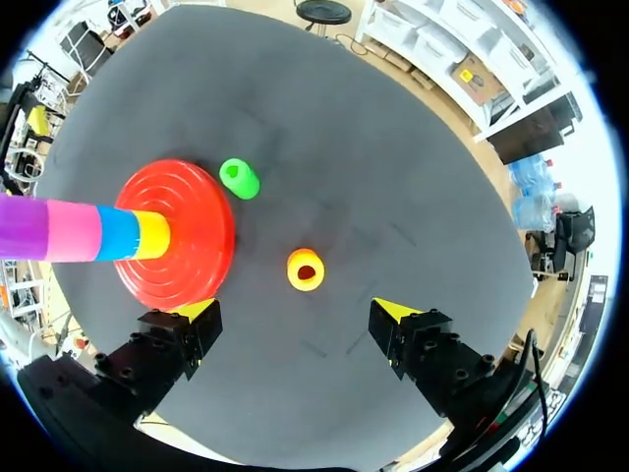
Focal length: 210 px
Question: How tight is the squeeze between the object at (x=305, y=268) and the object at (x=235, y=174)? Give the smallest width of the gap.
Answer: 6.7 cm.

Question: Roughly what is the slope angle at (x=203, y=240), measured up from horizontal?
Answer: 4°.

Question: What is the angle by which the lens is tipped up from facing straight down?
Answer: 4°.

